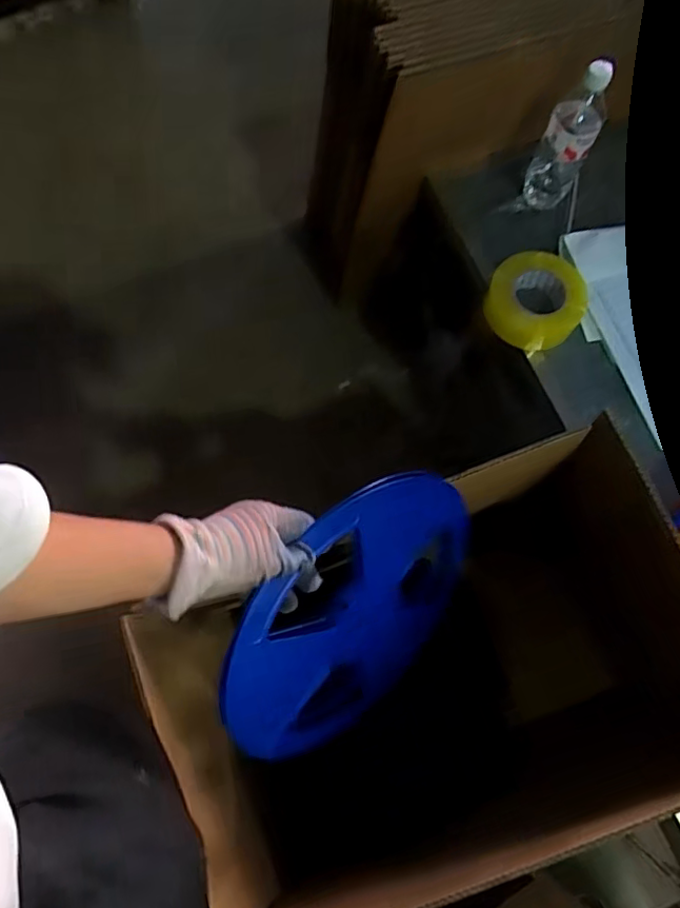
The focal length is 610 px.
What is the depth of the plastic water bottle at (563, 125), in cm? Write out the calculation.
Endpoints: (603, 58), (538, 210)
Physical span ≈ 23.8 cm
Span in the image = √((603 - 538)² + (210 - 58)²) = 165 px
Distance = focal length · physical span / span in the image = 610 · 23.8 / 165 = 88.0 cm
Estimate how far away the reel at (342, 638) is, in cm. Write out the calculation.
Endpoints: (454, 488), (234, 744)
Physical span ≈ 33.5 cm
Span in the image = √((454 - 234)² + (744 - 488)²) = 338 px
Distance = focal length · physical span / span in the image = 610 · 33.5 / 338 = 60.5 cm
